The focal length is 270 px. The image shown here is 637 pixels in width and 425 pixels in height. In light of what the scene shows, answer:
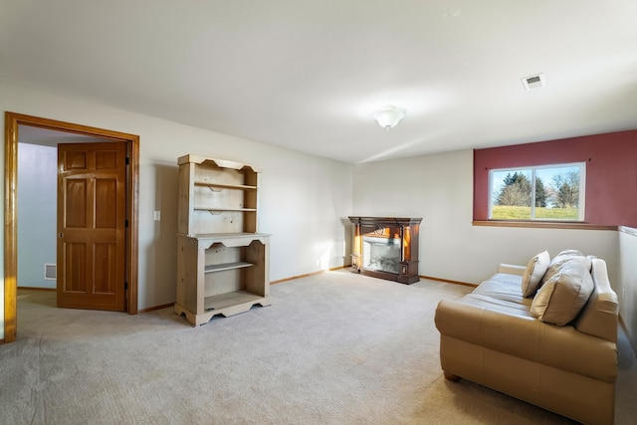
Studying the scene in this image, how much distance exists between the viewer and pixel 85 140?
3.42m

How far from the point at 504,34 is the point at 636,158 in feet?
11.0

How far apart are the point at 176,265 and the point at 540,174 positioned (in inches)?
209

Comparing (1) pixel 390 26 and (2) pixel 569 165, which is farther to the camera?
(2) pixel 569 165

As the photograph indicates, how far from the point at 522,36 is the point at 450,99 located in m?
0.94

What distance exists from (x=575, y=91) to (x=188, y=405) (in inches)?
152

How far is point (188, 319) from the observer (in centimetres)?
299

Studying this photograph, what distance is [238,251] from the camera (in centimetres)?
390

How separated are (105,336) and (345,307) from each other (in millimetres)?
2510

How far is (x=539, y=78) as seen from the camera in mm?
2182

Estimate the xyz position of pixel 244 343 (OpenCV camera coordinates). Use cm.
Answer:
(-67, 119, 250)

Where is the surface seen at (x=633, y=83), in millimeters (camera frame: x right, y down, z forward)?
(2573, -1057, 2242)

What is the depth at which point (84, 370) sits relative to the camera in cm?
202

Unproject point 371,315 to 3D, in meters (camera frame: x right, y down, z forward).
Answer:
(0.62, 1.20, 3.22)

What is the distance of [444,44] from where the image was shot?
1.78 meters

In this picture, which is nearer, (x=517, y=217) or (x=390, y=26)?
(x=390, y=26)

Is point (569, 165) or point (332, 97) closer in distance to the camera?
point (332, 97)

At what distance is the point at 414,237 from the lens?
490 centimetres

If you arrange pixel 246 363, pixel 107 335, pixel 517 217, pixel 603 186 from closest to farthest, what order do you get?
pixel 246 363, pixel 107 335, pixel 603 186, pixel 517 217

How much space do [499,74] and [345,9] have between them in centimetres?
142

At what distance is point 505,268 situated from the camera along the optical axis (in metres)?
3.46

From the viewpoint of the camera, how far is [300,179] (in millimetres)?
4996

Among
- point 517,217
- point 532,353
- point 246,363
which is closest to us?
point 532,353
